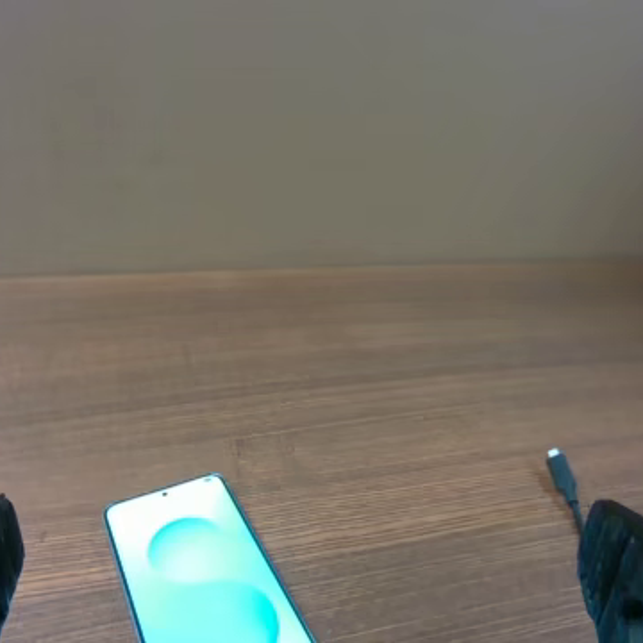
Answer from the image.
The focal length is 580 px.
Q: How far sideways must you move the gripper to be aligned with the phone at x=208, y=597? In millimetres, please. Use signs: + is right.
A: -48
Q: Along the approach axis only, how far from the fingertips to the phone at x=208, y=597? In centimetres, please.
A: 11.8
